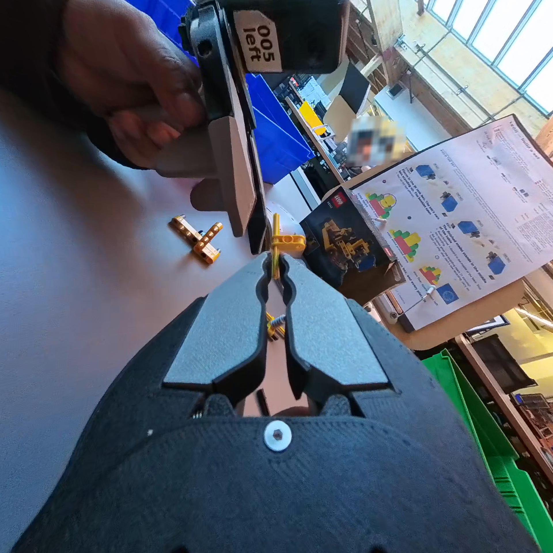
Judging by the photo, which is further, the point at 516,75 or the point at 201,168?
the point at 516,75

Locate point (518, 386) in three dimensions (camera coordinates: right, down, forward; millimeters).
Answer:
(1950, 883, 1869)

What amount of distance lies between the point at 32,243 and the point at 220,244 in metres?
0.151

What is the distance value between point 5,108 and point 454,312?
0.576m

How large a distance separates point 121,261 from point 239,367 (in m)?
0.146

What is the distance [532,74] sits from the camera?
4.627 m

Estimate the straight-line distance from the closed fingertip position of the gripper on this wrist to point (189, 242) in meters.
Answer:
0.115

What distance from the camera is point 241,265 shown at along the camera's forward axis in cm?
27.1

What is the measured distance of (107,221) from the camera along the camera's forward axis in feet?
0.572

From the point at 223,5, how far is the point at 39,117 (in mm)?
159

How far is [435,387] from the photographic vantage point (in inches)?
2.50

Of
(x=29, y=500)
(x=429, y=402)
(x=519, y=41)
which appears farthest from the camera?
(x=519, y=41)

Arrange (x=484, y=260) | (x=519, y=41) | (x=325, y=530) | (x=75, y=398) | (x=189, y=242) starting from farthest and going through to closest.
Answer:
(x=519, y=41)
(x=484, y=260)
(x=189, y=242)
(x=75, y=398)
(x=325, y=530)

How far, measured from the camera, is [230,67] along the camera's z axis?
150mm

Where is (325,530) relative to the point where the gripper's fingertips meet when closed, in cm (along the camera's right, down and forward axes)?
(0.9, 5.6, -11.5)

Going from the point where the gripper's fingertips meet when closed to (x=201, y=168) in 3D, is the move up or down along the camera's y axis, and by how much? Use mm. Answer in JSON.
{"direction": "up", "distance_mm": 50}

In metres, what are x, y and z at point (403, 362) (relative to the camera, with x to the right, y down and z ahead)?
(0.039, 0.026, 0.070)

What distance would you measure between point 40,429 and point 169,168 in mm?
143

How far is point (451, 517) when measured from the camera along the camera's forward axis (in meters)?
0.040

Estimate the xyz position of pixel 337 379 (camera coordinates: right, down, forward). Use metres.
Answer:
(0.017, 0.029, 0.065)

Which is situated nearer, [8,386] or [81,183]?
[8,386]

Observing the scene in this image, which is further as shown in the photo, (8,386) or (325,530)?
(8,386)

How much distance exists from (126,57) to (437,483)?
0.243 meters

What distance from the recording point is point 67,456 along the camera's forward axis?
10.2 cm

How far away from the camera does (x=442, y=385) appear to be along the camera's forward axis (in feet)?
1.128

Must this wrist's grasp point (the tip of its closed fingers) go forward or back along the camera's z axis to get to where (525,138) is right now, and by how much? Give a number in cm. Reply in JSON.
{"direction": "forward", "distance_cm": 33.4}

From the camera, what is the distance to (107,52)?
149mm
